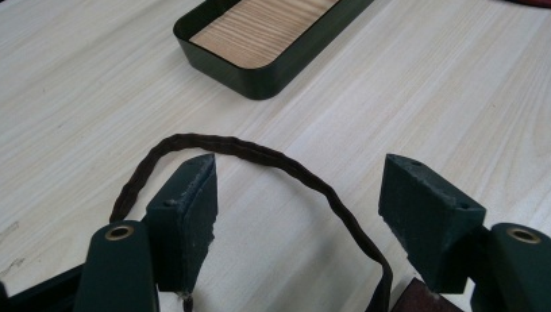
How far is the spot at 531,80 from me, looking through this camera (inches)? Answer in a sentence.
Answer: The z-distance from the camera to the spot at 531,80 is 7.8 inches.
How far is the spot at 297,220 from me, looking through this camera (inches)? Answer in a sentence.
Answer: The z-distance from the camera to the spot at 297,220 is 6.6 inches.
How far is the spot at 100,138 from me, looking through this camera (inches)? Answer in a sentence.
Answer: The z-distance from the camera to the spot at 100,138 is 8.5 inches.
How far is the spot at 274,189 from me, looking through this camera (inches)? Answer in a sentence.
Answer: The z-distance from the camera to the spot at 274,189 is 7.0 inches.
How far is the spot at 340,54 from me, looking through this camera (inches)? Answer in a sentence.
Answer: The z-distance from the camera to the spot at 340,54 is 9.1 inches.
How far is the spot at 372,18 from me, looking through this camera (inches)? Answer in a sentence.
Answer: The z-distance from the camera to the spot at 372,18 is 9.9 inches.
